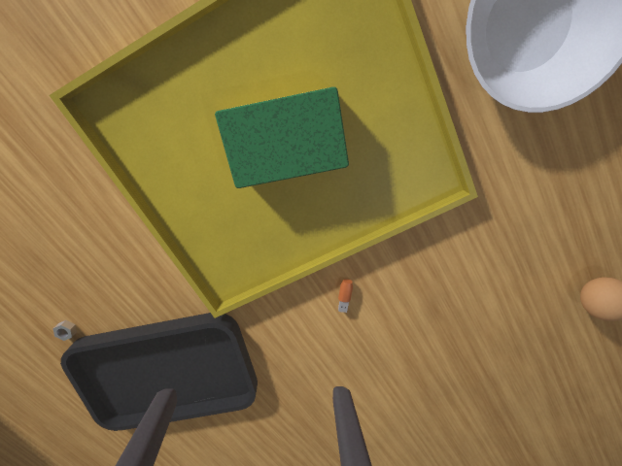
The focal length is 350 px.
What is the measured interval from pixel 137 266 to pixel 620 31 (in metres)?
0.412

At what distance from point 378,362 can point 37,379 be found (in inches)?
14.16

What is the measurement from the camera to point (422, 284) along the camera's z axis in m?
0.335

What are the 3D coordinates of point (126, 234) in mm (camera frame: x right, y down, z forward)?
(-163, 1, 309)

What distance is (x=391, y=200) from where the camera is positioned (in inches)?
11.79

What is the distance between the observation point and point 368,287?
335 millimetres

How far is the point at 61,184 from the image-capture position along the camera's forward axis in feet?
0.957

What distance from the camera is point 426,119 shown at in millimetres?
275

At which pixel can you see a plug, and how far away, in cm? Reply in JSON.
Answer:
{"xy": [345, 295], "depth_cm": 32.6}

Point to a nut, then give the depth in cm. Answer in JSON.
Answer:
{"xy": [62, 328], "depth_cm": 33.5}

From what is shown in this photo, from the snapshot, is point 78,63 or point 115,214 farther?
point 115,214

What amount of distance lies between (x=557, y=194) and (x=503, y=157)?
62 millimetres

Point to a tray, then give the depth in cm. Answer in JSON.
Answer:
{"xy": [256, 60], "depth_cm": 25.7}

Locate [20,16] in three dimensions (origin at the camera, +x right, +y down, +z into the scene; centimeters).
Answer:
(-20.4, -15.2, 24.6)

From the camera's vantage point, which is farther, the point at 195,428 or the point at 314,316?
the point at 195,428

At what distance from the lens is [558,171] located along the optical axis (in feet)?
0.971

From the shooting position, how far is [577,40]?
0.825 ft

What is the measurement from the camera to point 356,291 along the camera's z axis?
336 millimetres

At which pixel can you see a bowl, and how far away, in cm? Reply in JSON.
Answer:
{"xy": [543, 49], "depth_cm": 25.7}

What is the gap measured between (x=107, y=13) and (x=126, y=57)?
1.41 inches

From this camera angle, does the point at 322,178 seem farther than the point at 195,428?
No

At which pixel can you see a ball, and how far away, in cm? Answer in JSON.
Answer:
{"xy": [603, 298], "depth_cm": 30.9}

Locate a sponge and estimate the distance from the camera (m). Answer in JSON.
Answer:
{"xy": [284, 137], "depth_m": 0.245}
